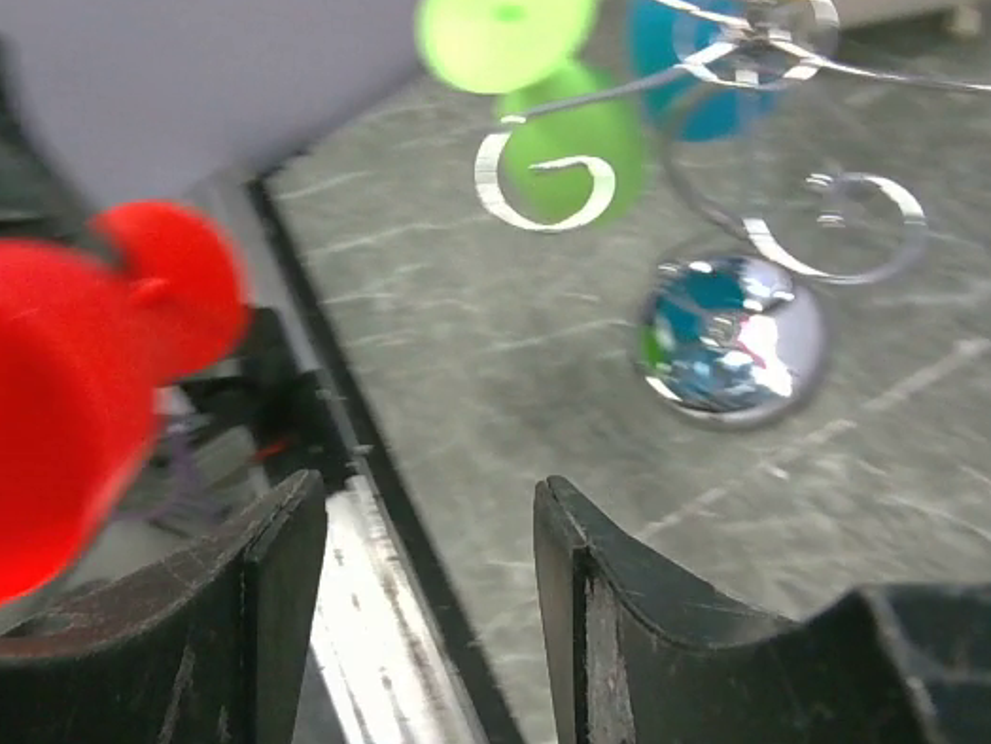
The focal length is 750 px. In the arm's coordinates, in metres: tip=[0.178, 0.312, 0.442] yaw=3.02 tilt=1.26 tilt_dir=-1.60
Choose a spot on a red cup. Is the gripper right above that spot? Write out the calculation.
Red cup: pixel (4, 362)
Where the gripper would land: (631, 623)
Gap right in the image ≈ -0.087 m
Gap up in the image ≈ 0.024 m
Image right, in the arm's axes = (cos(yaw), sin(yaw)) = (cos(3.02), sin(3.02)) = (-0.993, 0.121)
Image up, in the arm's axes = (-sin(yaw), cos(yaw)) = (-0.121, -0.993)
Move = gap right * image right + gap up * image up = -0.087 * (-0.993, 0.121) + 0.024 * (-0.121, -0.993) = (0.083, -0.034) m
Target = tip + move = (0.178, 0.312) + (0.083, -0.034) = (0.261, 0.278) m
Length of the move = sqrt(0.083^2 + (-0.034)^2) = 0.090 m
Lined up (within 0.02 m)? 0.090 >= 0.02, so no
